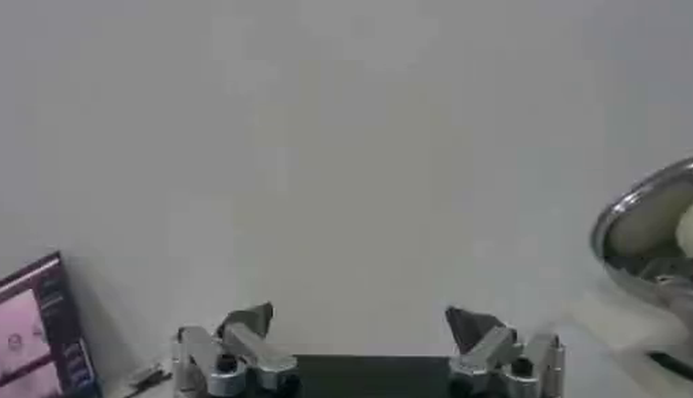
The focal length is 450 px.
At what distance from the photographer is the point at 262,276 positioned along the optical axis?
730mm

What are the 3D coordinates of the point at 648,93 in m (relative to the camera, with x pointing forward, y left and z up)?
(0.597, -0.399, 0.139)

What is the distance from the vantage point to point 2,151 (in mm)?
771

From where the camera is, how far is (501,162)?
0.645m

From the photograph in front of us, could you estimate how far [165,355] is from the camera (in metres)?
0.774

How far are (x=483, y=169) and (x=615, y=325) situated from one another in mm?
361

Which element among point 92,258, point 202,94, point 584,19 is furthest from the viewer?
point 92,258

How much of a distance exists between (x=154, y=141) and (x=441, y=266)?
0.496 meters

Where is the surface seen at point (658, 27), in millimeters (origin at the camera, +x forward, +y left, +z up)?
(579, -398, 219)

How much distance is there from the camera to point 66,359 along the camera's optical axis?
75.3 centimetres

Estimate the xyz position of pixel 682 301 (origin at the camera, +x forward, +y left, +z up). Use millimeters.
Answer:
(280, -209, -64)

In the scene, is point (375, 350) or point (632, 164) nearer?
point (632, 164)

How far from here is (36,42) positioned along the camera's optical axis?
72.5 cm

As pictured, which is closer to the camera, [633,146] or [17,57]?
[633,146]

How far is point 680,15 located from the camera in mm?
571

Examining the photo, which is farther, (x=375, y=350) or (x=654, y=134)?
(x=375, y=350)

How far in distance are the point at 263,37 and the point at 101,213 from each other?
0.407 meters

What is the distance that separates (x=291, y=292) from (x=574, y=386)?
41.8 centimetres

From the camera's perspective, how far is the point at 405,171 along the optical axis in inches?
26.27

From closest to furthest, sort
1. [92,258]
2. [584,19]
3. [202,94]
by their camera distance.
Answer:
[584,19] < [202,94] < [92,258]

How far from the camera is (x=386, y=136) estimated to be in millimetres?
662

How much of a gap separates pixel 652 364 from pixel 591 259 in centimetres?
34.3

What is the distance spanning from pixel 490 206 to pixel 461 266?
0.100 m
